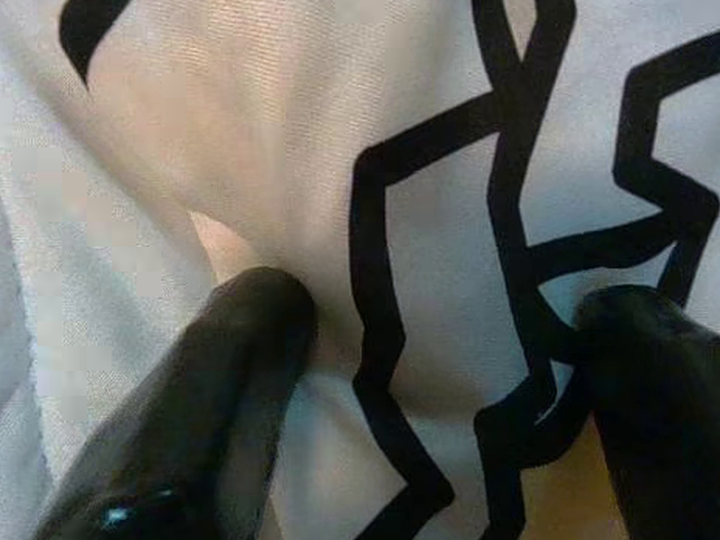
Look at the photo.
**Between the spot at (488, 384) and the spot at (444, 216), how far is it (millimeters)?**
27 mm.

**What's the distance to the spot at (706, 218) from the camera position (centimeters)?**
9.2 cm.

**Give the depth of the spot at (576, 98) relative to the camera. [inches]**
3.3 in.

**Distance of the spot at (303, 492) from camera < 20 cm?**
Yes.

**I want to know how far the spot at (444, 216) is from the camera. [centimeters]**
8.6 cm.

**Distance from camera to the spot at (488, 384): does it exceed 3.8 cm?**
Yes.

